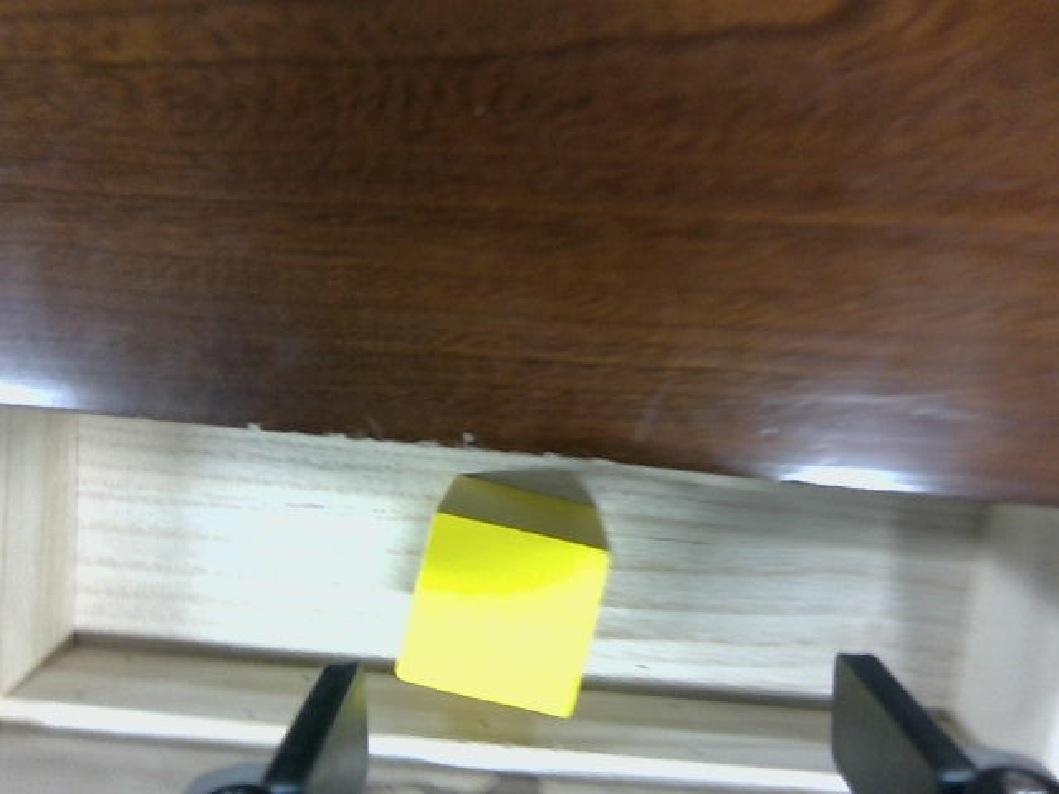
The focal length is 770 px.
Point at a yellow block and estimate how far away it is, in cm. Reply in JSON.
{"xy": [513, 578], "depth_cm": 21.3}
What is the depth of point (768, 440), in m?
0.16
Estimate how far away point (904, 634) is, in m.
0.25
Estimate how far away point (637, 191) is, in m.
0.16
